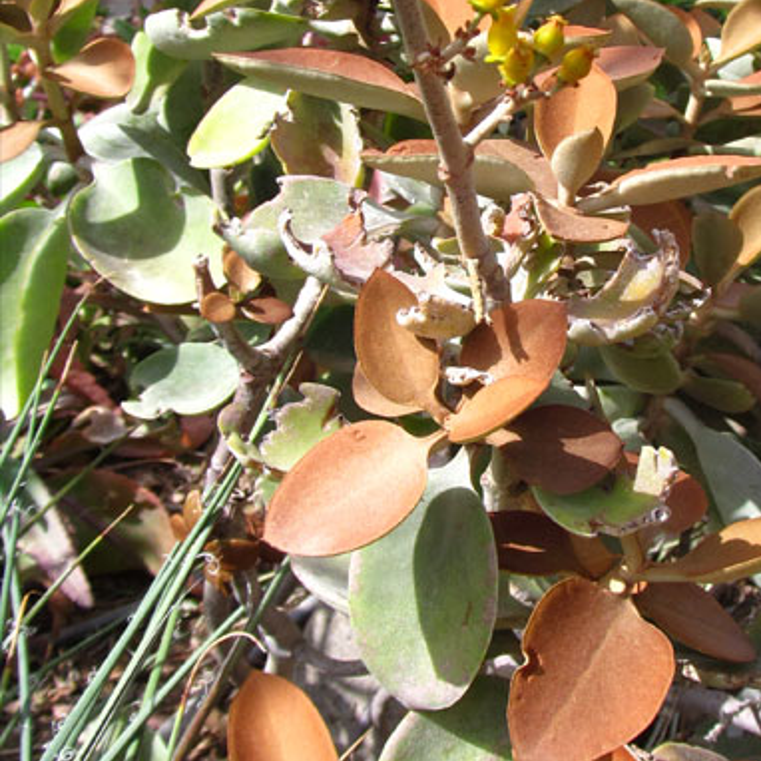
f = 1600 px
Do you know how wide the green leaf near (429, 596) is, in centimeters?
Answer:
About 4.1 cm.
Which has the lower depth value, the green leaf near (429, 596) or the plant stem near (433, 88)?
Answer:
The plant stem.
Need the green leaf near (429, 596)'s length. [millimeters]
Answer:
About 72 mm.
